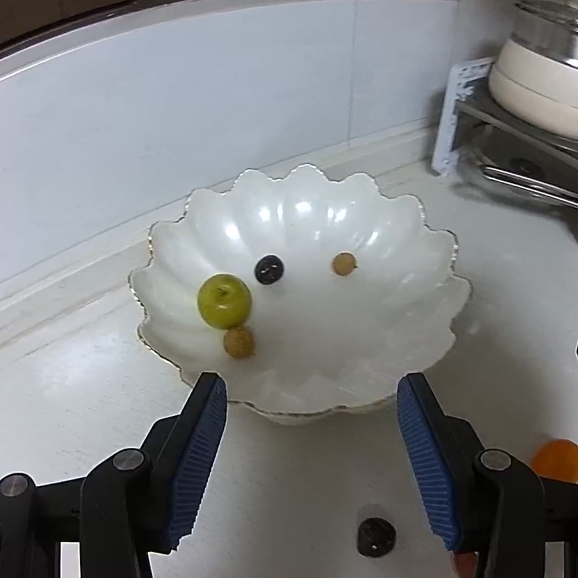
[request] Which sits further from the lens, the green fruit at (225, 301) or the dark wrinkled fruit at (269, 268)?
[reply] dark wrinkled fruit
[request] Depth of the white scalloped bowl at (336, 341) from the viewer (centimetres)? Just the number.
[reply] 36.0
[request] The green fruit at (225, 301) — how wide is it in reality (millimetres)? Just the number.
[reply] 46
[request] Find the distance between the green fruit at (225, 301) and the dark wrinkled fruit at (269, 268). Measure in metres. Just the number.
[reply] 0.068
